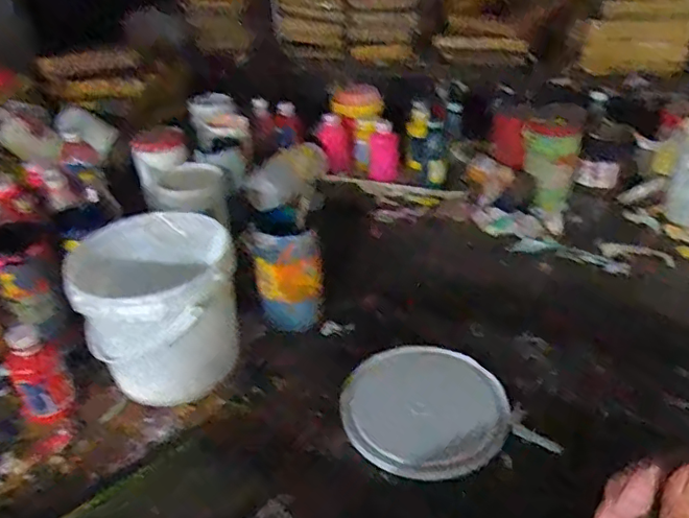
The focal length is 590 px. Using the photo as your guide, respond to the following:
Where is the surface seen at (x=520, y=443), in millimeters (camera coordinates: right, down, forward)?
(202, 212, 675)

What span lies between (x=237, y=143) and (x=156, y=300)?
0.509m

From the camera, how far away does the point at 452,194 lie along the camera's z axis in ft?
3.696

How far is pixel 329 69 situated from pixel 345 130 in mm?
737

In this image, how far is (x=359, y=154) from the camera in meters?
1.307

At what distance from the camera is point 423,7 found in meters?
1.889

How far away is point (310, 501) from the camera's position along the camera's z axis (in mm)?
637

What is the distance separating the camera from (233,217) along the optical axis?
108.7 cm

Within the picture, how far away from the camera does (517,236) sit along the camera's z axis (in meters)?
1.033

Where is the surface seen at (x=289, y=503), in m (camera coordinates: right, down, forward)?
(-0.059, 0.264, 0.633)

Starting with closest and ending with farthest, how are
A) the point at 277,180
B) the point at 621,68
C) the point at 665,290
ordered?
1. the point at 665,290
2. the point at 277,180
3. the point at 621,68

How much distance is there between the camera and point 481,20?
66.34 inches

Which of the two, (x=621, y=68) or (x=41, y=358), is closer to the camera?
(x=41, y=358)

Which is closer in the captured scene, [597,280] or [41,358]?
[41,358]

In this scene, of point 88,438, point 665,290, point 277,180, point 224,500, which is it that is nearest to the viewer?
point 224,500

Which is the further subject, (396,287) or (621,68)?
(621,68)

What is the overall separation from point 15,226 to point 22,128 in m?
0.486

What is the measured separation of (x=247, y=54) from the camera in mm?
2081

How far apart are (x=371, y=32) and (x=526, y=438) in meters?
1.534

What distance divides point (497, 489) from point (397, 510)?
0.379 feet

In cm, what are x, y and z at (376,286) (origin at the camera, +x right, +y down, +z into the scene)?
(5.5, 4.8, 101.5)

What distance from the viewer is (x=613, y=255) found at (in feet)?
3.122

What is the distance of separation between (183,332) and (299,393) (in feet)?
0.509
